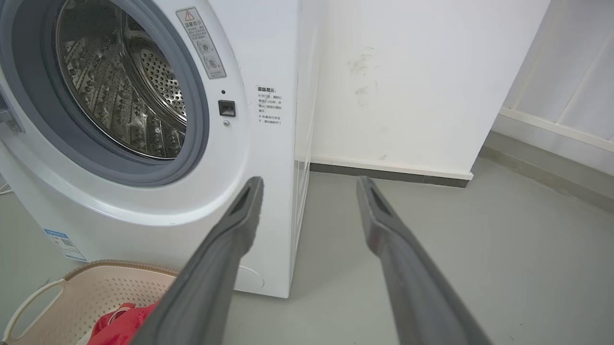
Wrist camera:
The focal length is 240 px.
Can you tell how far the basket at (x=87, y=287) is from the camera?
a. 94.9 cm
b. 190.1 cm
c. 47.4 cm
c
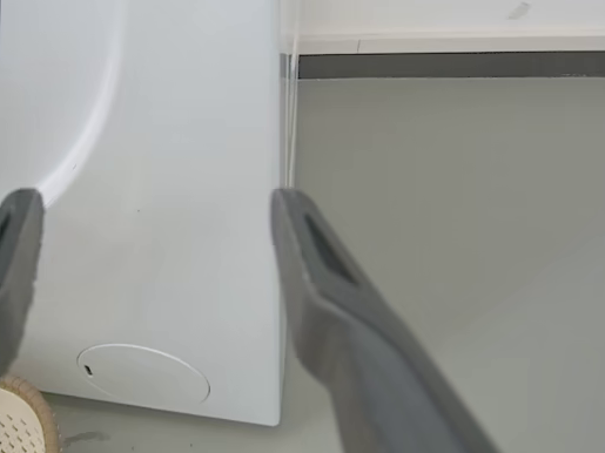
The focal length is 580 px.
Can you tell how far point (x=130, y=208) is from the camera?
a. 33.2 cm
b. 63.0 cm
a
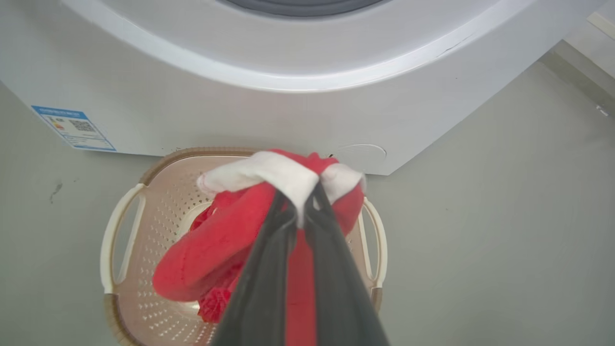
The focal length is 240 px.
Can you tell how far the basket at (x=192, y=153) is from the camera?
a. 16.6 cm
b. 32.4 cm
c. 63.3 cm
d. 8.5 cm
b
